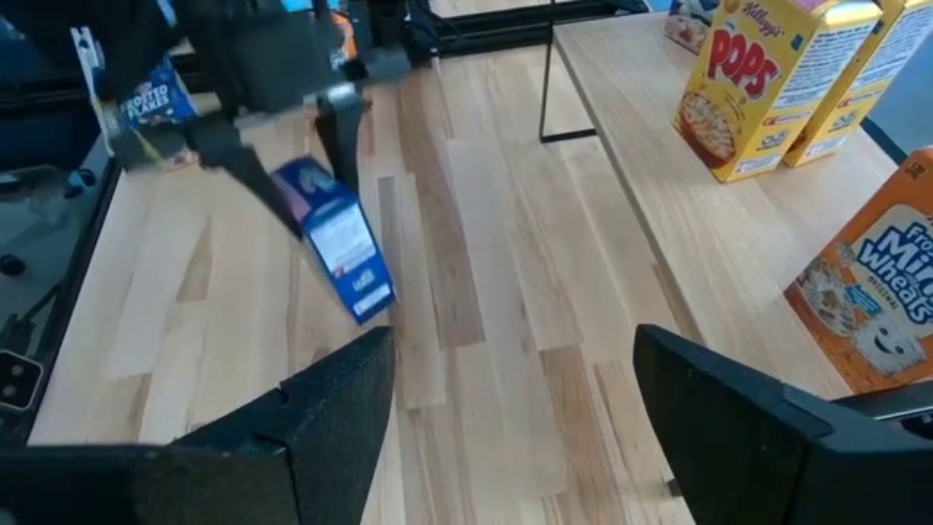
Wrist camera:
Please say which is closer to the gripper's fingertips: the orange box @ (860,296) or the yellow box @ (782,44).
The orange box

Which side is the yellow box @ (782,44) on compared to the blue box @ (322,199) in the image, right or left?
Right

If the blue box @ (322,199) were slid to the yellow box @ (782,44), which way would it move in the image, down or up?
Up

